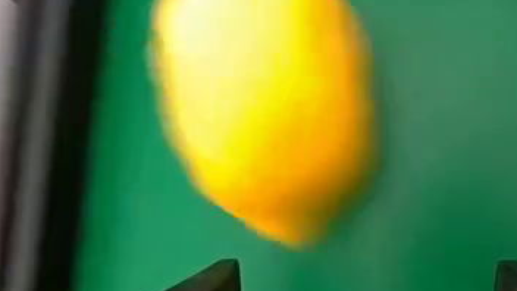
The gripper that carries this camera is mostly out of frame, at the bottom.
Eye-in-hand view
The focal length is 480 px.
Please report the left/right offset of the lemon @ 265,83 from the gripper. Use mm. 24 mm to the left
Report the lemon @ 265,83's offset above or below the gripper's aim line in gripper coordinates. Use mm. 45 mm up
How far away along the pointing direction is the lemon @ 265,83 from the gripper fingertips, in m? 0.005 m
